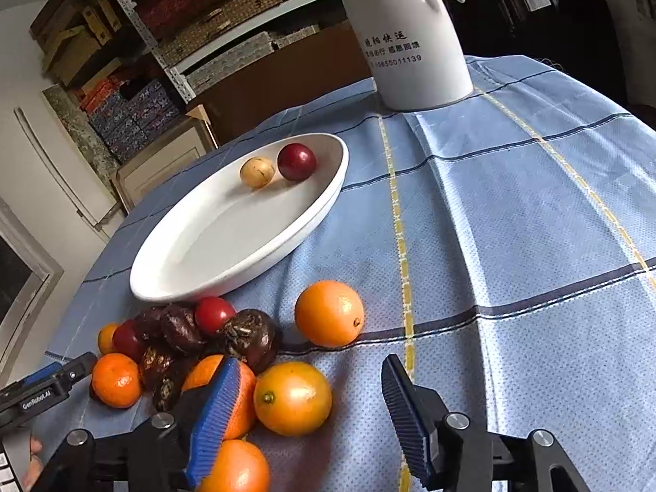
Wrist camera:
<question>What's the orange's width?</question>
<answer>~3.7 centimeters</answer>
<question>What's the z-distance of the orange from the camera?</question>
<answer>~13.1 centimeters</answer>
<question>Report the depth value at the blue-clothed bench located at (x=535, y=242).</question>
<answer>~15.0 centimeters</answer>
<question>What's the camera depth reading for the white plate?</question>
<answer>~31.7 centimeters</answer>
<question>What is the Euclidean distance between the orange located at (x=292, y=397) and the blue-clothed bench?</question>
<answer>~16.3 centimeters</answer>
